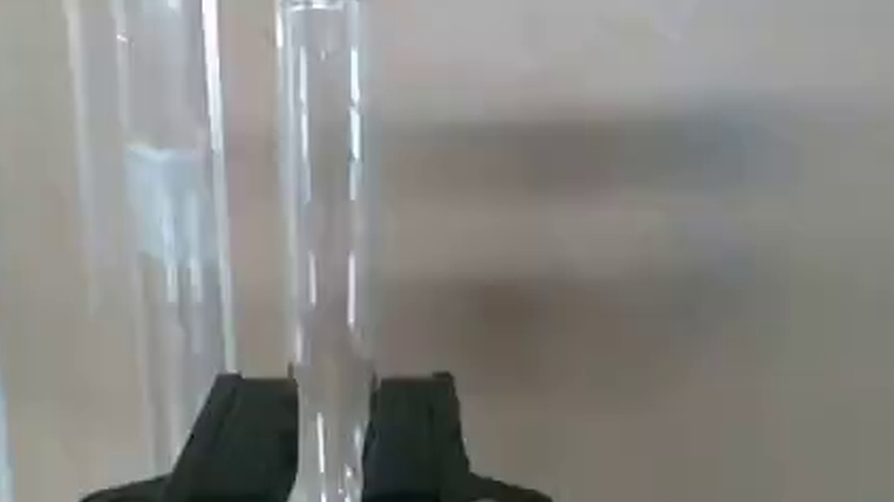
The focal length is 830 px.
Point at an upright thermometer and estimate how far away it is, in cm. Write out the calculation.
Position in the image: (326, 277)
Opposite edges: (289, 328), (367, 326)
Span in the image = sqrt((367 - 289)^2 + (328 - 326)^2) = 78 px
Physical span ≈ 3.2 cm
Depth = focal length * physical span / span in the image = 830 * 3.2 / 78 = 34.1 cm
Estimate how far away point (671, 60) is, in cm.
30.1
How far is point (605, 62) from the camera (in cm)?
30.6
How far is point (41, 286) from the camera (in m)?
0.360
